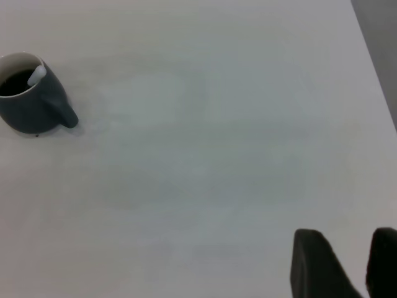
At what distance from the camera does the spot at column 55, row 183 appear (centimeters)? It's 51.2 centimeters away.
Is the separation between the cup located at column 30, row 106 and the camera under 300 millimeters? No.
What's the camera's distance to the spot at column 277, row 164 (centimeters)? The depth is 52.5 centimeters.
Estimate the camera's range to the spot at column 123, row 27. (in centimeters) Somewhere near 65.2 centimeters.
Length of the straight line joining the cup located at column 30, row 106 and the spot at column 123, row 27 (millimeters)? Roughly 235 millimeters in a straight line.
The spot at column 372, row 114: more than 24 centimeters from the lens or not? Yes.
